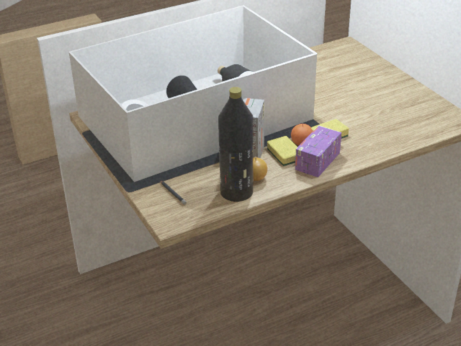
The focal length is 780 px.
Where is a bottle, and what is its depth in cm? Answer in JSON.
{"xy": [235, 148], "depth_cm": 193.7}
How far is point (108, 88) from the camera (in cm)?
239.2
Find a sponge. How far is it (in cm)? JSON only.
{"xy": [282, 150], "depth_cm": 217.7}
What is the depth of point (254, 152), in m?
2.133
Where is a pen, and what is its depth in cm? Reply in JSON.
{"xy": [173, 192], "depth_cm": 205.5}
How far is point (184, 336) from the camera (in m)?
2.770
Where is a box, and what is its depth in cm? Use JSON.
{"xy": [318, 151], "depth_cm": 209.3}
